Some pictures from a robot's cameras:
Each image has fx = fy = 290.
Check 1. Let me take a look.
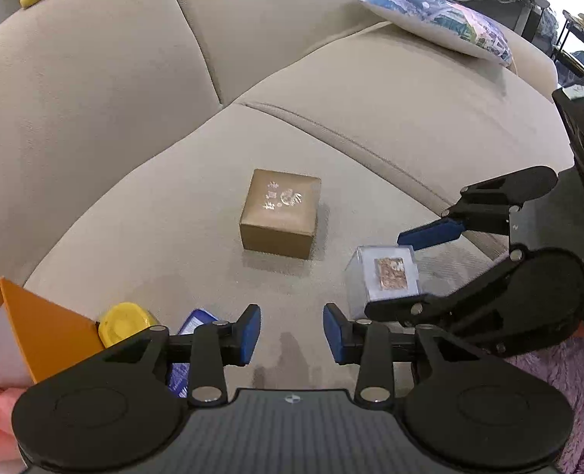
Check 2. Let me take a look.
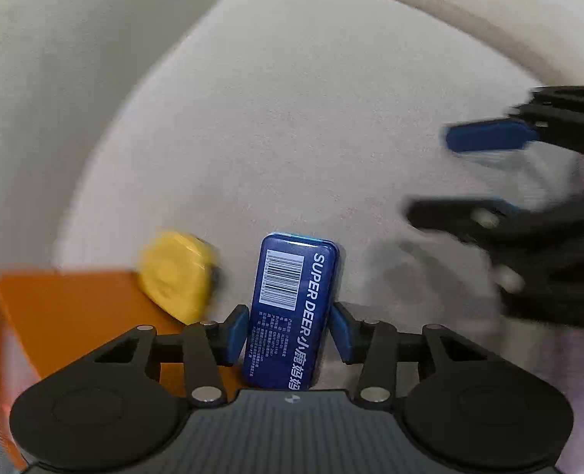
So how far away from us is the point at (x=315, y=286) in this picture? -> 14 cm
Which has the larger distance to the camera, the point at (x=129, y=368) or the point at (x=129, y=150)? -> the point at (x=129, y=150)
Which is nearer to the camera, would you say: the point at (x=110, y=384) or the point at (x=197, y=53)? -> the point at (x=110, y=384)
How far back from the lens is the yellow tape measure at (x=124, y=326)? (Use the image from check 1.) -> 19 cm
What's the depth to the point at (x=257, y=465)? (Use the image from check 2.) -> 4 cm
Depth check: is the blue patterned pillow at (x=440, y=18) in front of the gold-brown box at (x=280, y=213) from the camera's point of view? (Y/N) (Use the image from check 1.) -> N
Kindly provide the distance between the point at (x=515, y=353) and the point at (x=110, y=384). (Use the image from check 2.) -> 19 cm
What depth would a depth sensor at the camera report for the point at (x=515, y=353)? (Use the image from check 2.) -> 12 cm
